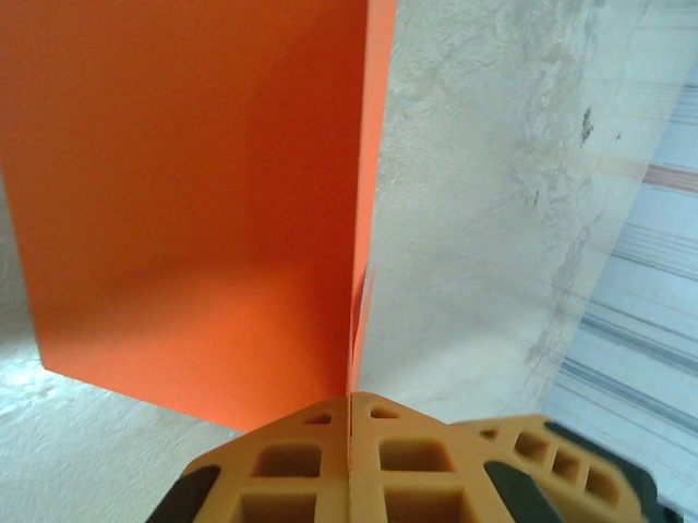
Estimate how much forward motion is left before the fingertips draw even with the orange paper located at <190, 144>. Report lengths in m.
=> 0.014 meters forward.
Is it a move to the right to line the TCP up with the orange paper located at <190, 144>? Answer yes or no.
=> No.
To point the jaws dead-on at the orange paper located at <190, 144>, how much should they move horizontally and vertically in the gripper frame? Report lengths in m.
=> 0.031 meters left, 0.056 meters up.
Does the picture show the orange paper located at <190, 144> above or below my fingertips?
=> Above.
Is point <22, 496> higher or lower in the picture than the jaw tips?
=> Lower.
